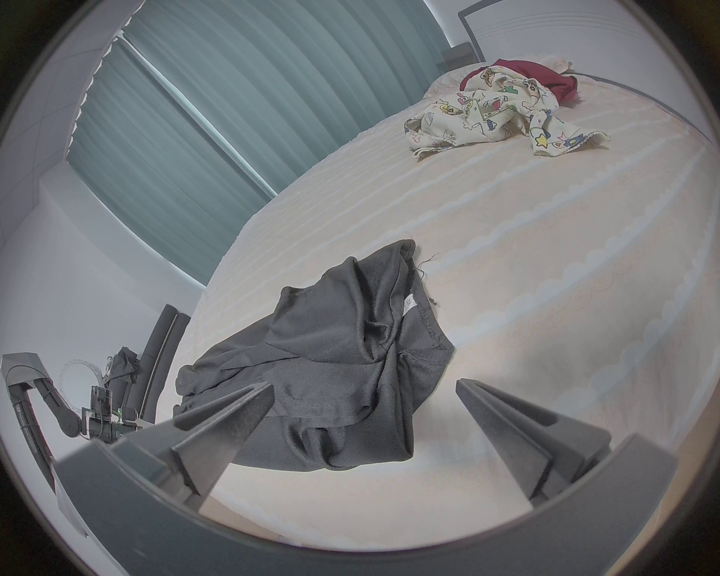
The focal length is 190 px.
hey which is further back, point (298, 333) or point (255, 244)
point (255, 244)
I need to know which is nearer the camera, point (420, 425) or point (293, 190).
point (420, 425)
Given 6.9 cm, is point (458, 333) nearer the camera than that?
no
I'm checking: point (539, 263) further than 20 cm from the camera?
no
